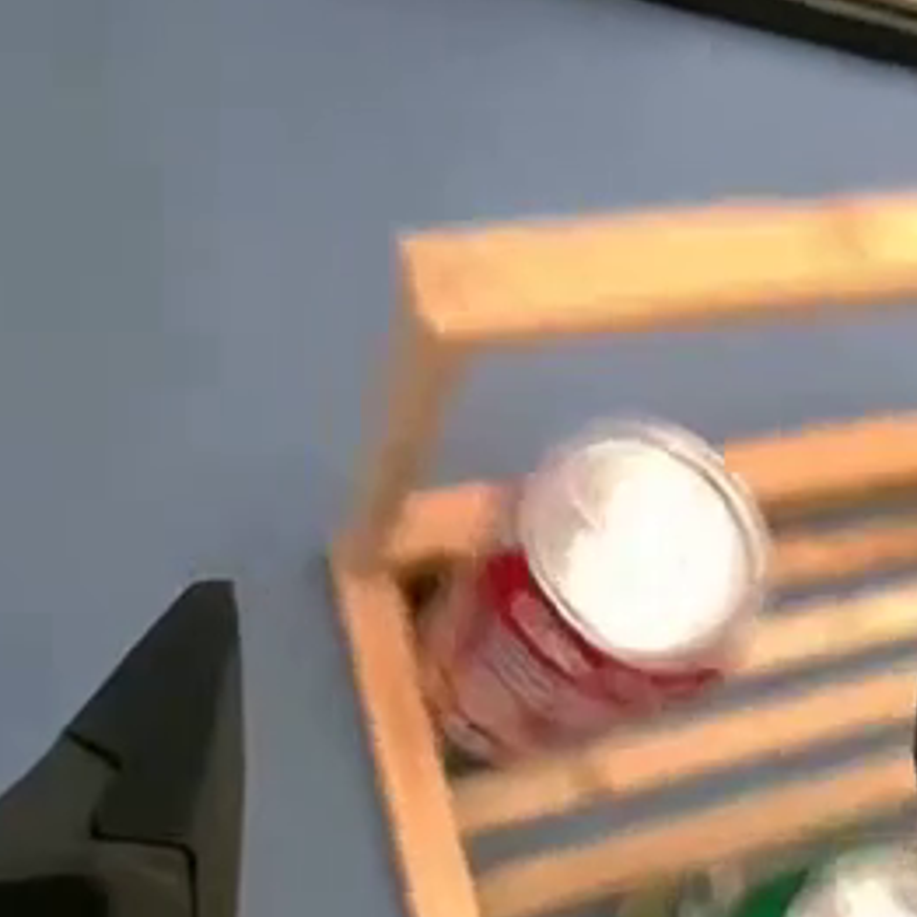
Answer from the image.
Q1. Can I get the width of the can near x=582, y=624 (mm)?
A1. 60 mm

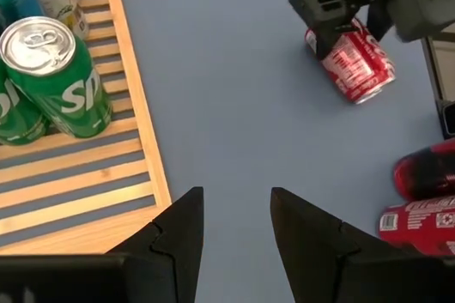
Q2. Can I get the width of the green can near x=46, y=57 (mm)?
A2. 64 mm

